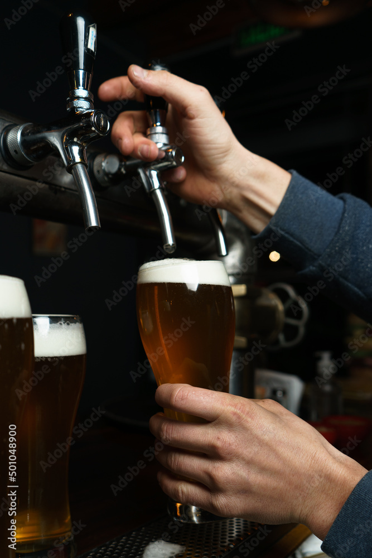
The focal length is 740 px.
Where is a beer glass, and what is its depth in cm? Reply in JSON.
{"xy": [188, 335], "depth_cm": 64.0}
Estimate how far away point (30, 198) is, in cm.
70.0
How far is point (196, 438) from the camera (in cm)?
60.1
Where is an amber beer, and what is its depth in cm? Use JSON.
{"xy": [50, 431], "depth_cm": 60.4}
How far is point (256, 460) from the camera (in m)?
0.599
